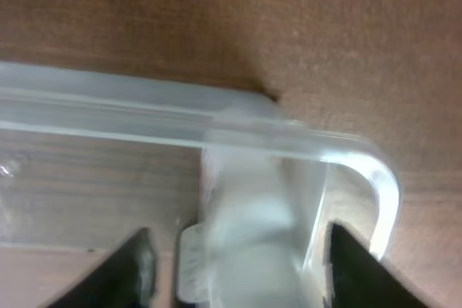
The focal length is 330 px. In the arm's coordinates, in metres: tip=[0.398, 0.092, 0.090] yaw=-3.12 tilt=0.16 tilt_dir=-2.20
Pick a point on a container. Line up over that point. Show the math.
Container: pixel (64, 157)
Going straight down, the gripper lands at: (210, 136)
Offset right in the picture ~ -0.082 m
Offset up in the picture ~ -0.010 m
Picture right, in the arm's axes = (cos(yaw), sin(yaw)) = (cos(-3.12), sin(-3.12)) = (-1.000, -0.022)
Picture up, in the arm's axes = (-sin(yaw), cos(yaw)) = (0.022, -1.000)
Move = offset right * picture right + offset up * picture up = -0.082 * (-1.000, -0.022) + (-0.010) * (0.022, -1.000) = (0.082, 0.012) m
Goal = tip + move = (0.398, 0.092) + (0.082, 0.012) = (0.480, 0.104) m
Length of the move = sqrt(0.082**2 + 0.012**2) = 0.083 m
Lined up already (within 0.02 m)? 0.083 >= 0.02, so no
